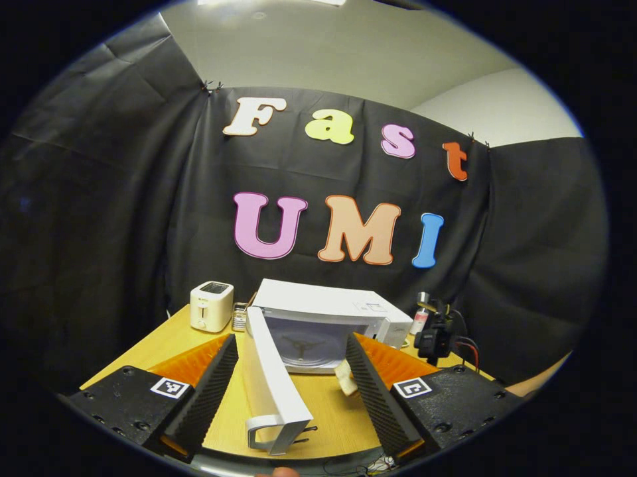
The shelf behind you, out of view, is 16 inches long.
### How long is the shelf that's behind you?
The shelf behind you is 16 inches long.

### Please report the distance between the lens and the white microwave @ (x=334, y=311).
465 millimetres

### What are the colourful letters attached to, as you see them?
The black curtain

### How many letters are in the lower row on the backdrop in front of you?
Three letters

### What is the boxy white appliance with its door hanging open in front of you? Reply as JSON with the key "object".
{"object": "microwave"}

